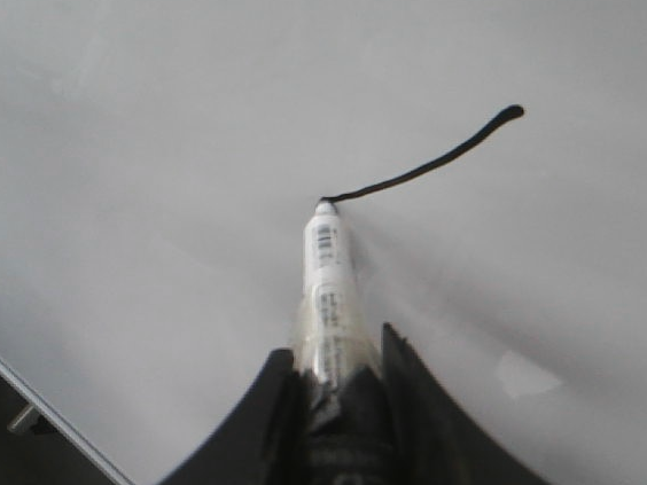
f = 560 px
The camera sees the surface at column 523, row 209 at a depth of 16 cm.
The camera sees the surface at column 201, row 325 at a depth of 28 cm.
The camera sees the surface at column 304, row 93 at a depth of 19 cm.
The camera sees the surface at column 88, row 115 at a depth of 27 cm.
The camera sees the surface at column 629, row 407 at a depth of 17 cm.
